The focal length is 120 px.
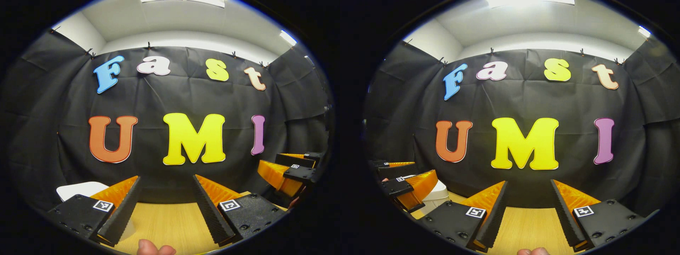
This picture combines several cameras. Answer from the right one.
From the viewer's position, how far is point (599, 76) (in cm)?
57.5

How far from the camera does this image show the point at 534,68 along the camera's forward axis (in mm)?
691

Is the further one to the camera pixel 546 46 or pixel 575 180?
pixel 546 46

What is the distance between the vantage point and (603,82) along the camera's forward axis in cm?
55.7

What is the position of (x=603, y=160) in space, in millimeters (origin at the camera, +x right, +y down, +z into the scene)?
(526, 217, 461)

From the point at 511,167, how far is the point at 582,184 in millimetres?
440

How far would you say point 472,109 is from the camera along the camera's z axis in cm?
72.4

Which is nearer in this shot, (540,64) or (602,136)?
(602,136)

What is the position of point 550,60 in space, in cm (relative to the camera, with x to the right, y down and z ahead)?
(27.9, -59.6, 68.8)

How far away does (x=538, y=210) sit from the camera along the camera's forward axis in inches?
20.95

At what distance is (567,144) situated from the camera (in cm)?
53.7

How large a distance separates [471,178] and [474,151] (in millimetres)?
199

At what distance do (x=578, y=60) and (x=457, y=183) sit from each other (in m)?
1.416

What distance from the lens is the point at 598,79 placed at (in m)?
0.574

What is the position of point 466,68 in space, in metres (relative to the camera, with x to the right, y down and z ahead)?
(-0.407, -0.582, 0.822)

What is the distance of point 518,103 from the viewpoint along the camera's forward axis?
2.142ft

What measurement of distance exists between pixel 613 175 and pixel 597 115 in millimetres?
476

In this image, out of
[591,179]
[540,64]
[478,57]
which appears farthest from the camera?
[478,57]

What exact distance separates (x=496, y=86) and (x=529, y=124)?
1.225 feet

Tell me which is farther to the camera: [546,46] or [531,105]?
[546,46]

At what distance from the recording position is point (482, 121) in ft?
2.246

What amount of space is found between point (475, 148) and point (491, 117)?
232 mm

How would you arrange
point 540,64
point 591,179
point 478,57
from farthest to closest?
point 478,57 > point 540,64 > point 591,179
